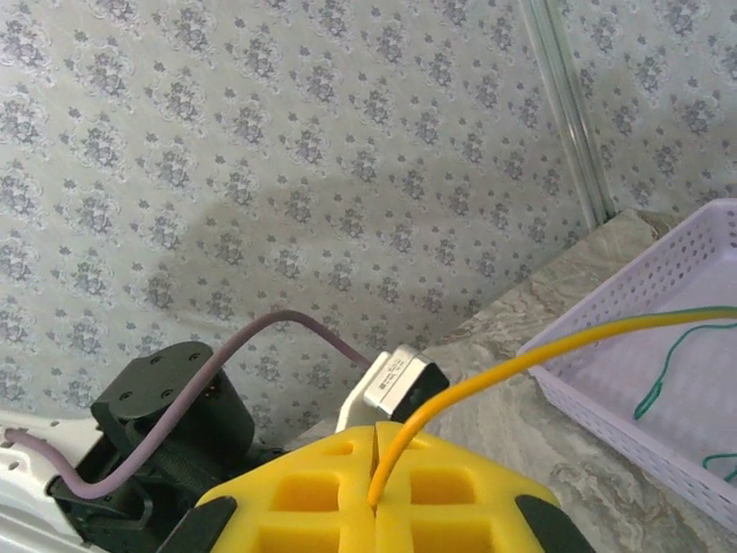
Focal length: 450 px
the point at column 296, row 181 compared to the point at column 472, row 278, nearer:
the point at column 296, row 181
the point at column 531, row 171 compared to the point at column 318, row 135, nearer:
the point at column 318, row 135
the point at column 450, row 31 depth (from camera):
0.655 metres
